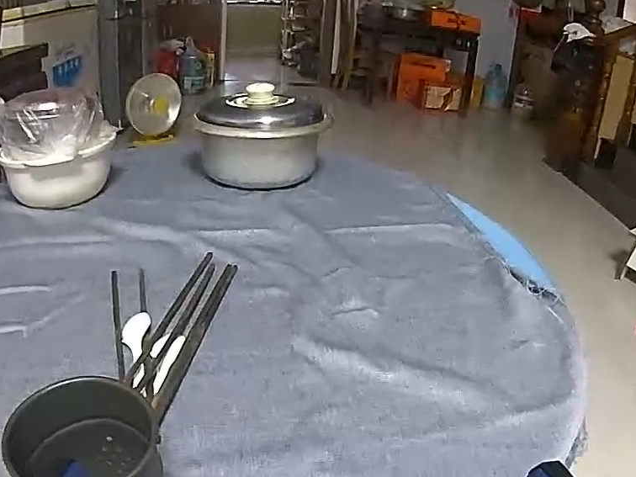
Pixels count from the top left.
Measured from the camera, the metal pot @ (x=259, y=135) is 66.1 cm away.
Width-wise, the metal pot @ (x=259, y=135) comes in at 17.0 cm.
